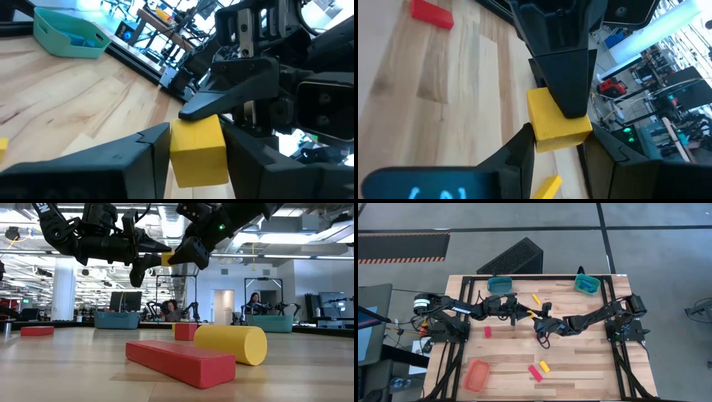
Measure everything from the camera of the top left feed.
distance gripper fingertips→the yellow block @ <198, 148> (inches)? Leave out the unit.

0.8

